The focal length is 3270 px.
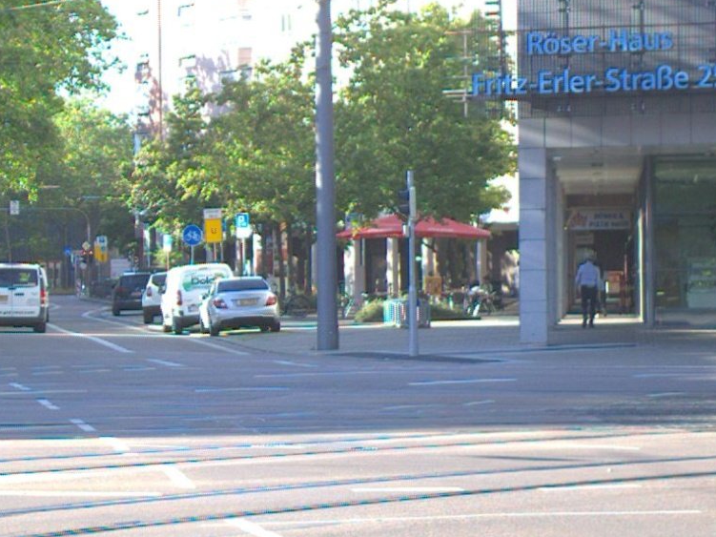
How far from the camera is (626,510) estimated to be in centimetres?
2096

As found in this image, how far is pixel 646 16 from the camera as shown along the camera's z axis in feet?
212

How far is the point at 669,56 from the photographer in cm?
6421

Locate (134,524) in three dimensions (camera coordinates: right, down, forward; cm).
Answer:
(-141, 161, 2058)

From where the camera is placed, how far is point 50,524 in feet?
67.2

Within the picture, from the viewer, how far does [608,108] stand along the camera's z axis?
64.6m

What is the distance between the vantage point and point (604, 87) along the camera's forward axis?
63236 millimetres

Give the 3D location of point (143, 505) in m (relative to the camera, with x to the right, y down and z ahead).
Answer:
(-1.46, 1.60, 22.16)

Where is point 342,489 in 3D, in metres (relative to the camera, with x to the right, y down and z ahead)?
(-0.11, 1.57, 23.36)

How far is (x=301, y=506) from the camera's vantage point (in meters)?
21.6

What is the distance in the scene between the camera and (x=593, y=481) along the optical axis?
79.6ft

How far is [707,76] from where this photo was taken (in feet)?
205
